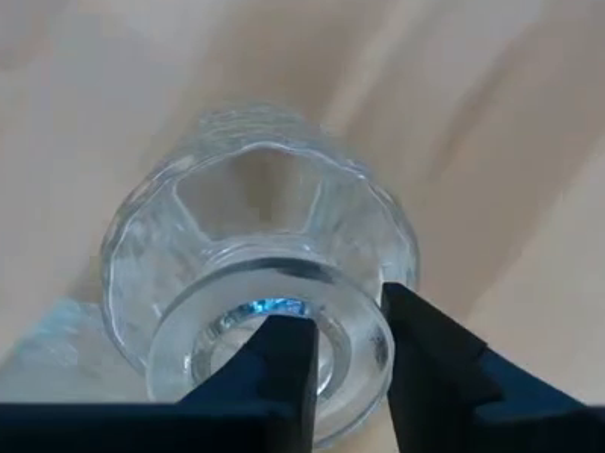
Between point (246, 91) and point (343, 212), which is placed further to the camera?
point (246, 91)

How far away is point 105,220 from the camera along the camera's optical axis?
184 mm

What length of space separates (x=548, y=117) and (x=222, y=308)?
147 mm

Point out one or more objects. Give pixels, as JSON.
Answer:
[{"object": "clear vase", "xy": [258, 268]}]

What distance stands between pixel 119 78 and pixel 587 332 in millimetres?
211

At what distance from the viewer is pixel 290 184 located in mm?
111

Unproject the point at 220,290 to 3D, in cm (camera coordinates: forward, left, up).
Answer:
(8.9, 1.5, -1.1)

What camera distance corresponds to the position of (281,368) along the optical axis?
6.7 centimetres

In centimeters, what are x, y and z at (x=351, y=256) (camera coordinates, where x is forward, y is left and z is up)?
(11.3, -1.1, -0.7)

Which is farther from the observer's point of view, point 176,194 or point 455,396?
point 176,194

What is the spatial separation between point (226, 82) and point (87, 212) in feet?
0.236

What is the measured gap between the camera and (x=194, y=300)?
0.293ft

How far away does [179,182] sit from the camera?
11.2 centimetres

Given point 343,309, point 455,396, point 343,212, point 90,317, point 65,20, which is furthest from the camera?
point 90,317

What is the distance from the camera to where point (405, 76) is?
0.561 ft

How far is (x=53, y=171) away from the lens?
17.8cm

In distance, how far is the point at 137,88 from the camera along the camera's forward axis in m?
0.169

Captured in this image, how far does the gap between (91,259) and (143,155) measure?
47mm
